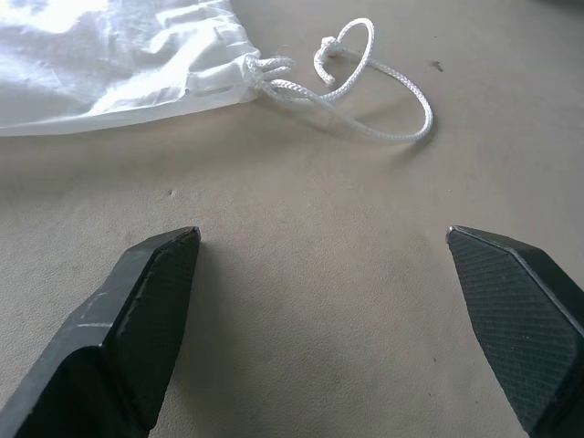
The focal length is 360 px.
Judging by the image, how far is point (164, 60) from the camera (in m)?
0.122

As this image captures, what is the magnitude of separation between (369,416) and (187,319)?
49 mm

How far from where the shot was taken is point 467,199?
0.415ft

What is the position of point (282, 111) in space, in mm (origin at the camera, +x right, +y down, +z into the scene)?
(-4, -40, 132)

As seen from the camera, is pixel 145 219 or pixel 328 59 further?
pixel 328 59

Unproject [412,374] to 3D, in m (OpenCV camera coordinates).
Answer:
(0.031, 0.039, 0.091)

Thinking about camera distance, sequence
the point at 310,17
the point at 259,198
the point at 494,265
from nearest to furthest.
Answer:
the point at 494,265, the point at 259,198, the point at 310,17

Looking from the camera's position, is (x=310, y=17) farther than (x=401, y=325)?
Yes

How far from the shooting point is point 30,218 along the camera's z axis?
94mm

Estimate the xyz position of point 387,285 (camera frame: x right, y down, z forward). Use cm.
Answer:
(2.7, 1.9, 10.4)

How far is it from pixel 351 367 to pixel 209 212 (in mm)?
58

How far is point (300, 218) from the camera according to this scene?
0.366 ft

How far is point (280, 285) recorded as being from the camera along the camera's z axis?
0.099m

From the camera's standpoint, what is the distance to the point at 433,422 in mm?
86

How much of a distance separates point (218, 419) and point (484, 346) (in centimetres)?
6.2

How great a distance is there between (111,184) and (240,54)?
0.065 metres

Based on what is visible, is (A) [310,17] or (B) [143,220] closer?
(B) [143,220]

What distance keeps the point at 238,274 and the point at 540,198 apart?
114 millimetres

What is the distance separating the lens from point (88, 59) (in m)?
0.113

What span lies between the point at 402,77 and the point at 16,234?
0.150 meters

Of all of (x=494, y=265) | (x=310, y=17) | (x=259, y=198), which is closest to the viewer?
(x=494, y=265)

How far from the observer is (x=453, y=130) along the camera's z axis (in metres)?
0.145

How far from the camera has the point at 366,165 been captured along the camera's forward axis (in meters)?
0.127
